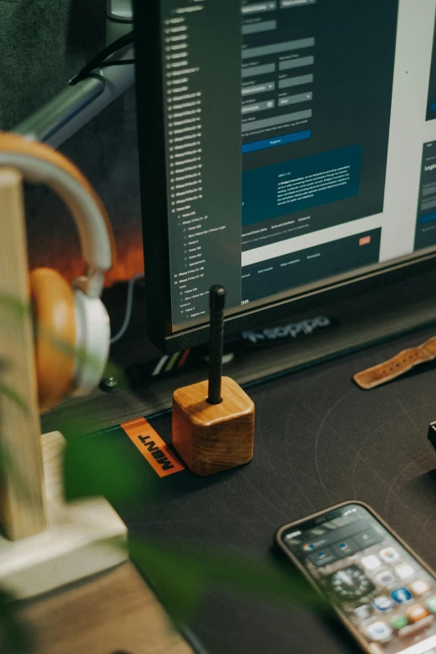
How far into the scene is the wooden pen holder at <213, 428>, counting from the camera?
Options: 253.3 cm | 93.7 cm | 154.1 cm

93.7 cm

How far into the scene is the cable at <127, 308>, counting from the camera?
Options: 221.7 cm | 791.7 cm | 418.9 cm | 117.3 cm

117.3 cm

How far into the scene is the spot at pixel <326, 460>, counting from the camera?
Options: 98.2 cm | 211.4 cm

98.2 cm

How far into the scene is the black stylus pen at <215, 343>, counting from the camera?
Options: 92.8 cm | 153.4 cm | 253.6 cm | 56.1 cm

92.8 cm

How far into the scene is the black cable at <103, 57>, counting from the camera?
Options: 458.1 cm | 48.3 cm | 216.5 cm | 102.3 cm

102.3 cm

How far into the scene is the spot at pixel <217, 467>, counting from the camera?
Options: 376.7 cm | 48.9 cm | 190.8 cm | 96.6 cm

96.6 cm

